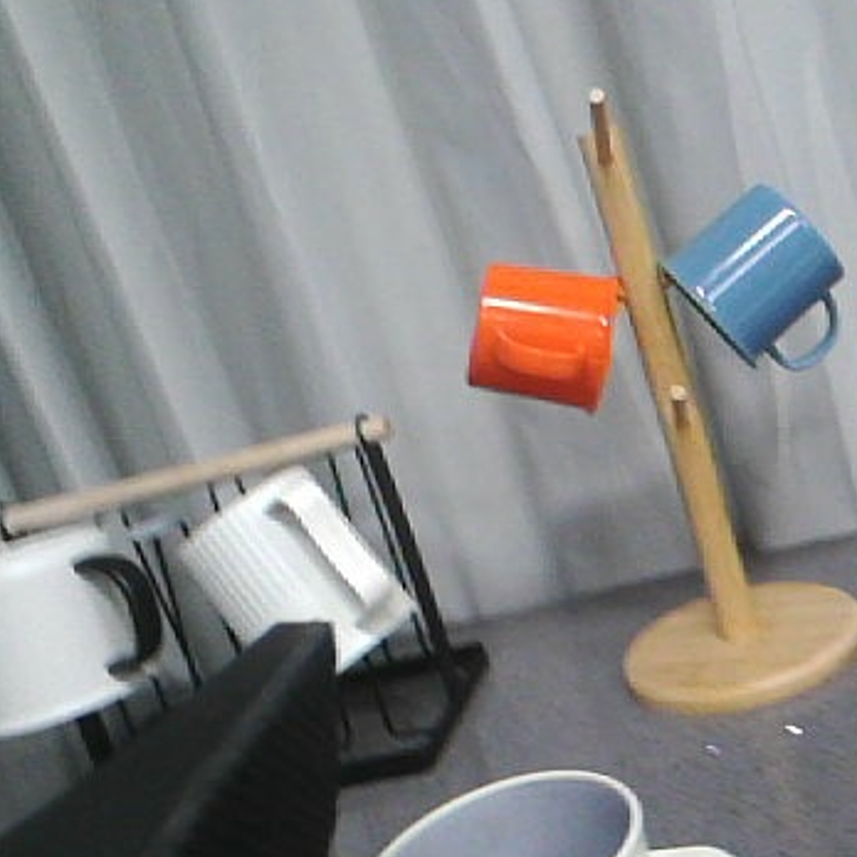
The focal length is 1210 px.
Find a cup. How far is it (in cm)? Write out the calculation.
Position in the image: (756, 270)
Endpoints: (718, 332), (822, 238)
Size in the image = √((822 - 718)² + (332 - 238)²) = 140 px
Real size ≈ 7.1 cm
Distance from the camera = focal length × real size / size in the image = 1210 × 7.1 / 140 = 61.4 cm
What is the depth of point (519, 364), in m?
0.616
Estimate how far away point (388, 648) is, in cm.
77.7
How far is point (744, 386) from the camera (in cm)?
79.2
